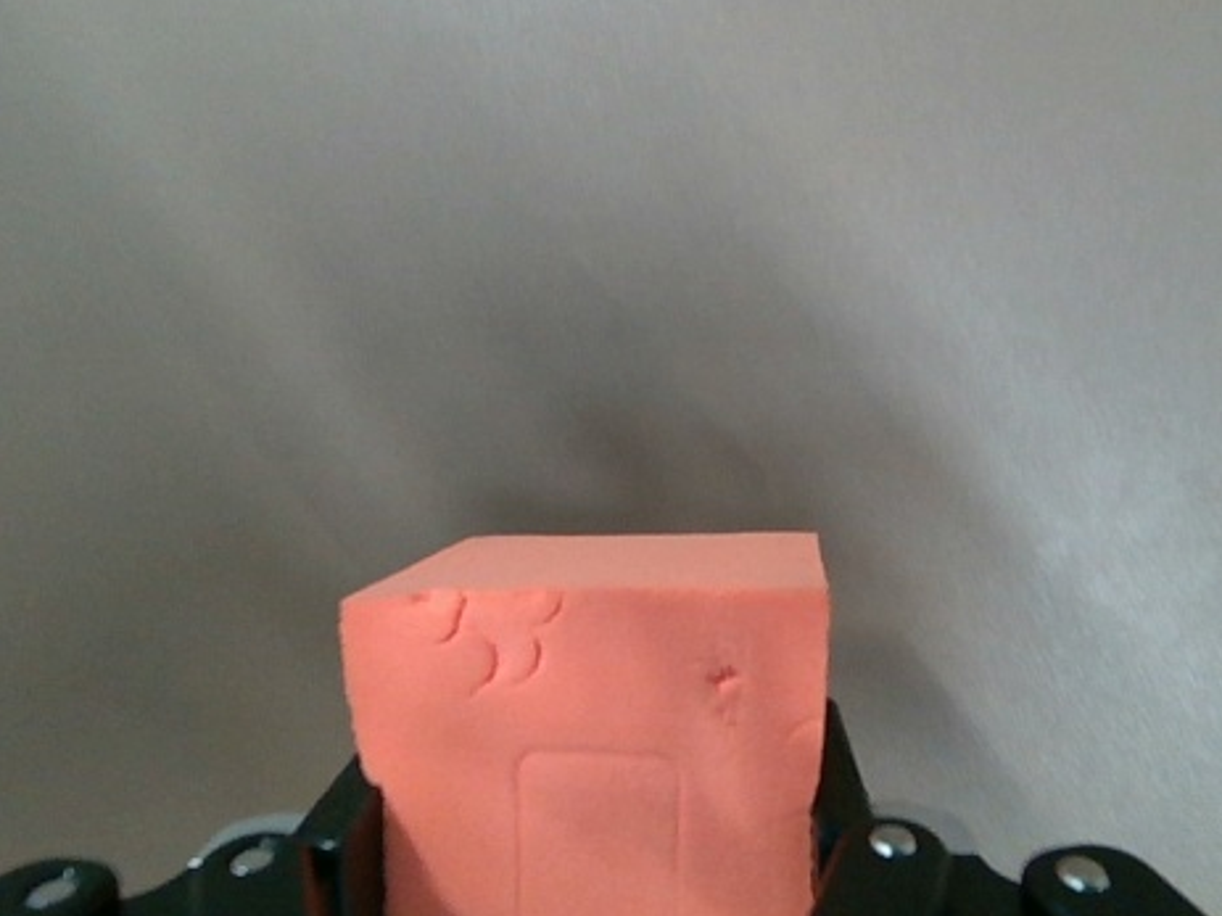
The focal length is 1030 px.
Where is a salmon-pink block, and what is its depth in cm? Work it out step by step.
Position in the image: (587, 714)
Endpoints: (365, 768), (816, 768)
Size in the image = 816 − 365 = 451 px
Real size ≈ 5.8 cm
Distance = focal length × real size ÷ size in the image = 1030 × 5.8 ÷ 451 = 13.2 cm
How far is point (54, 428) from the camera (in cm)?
25.4
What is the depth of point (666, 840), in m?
0.127
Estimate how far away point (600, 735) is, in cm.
12.7
